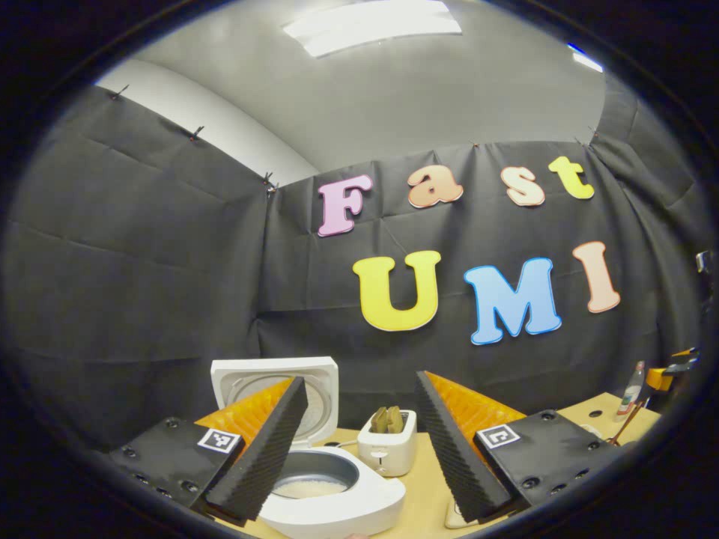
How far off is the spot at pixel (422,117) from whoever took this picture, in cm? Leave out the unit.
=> 199.9
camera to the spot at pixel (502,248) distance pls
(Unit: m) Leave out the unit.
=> 0.762
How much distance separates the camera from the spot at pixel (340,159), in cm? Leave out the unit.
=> 296.0
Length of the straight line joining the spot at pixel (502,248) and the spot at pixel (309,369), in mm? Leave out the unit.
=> 769
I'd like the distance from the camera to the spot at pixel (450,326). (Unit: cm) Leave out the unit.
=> 77.4
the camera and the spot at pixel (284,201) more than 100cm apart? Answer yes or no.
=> Yes
